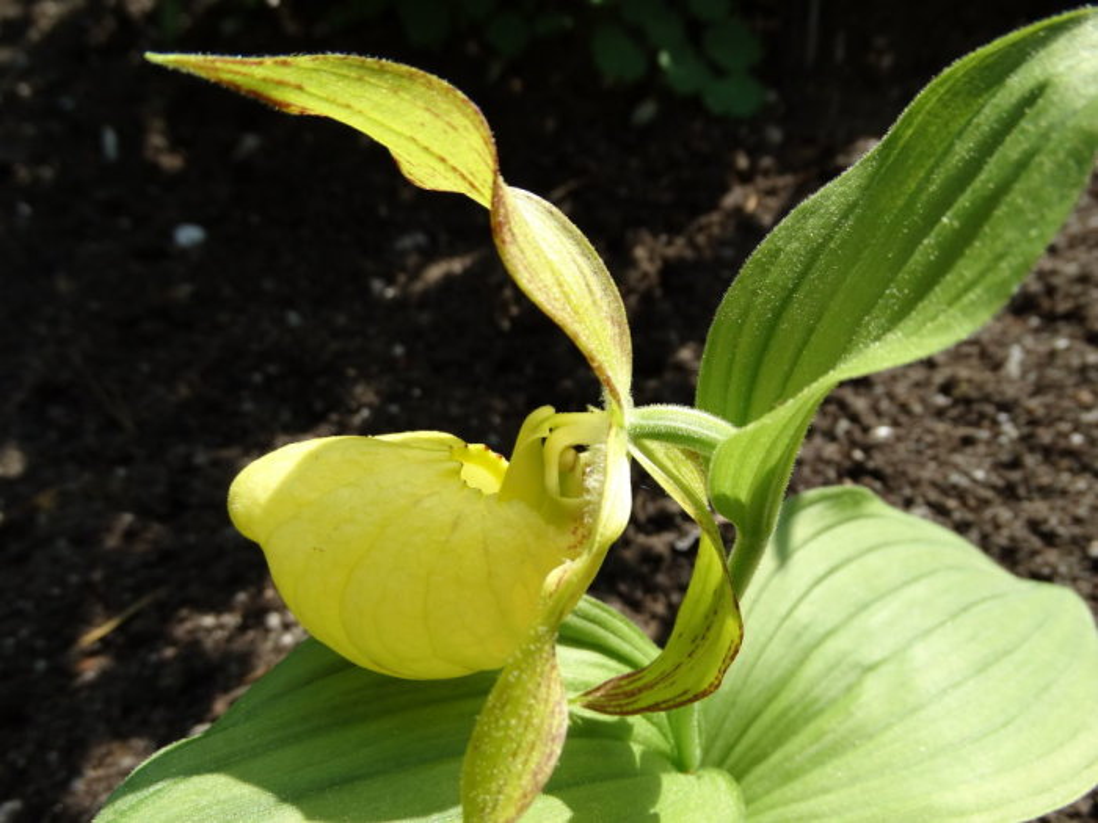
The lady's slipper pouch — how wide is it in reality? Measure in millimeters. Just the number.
31
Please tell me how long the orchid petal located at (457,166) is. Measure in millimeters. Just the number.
64
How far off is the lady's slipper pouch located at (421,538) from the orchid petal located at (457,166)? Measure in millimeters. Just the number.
47
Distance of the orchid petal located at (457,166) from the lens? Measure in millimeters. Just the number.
189
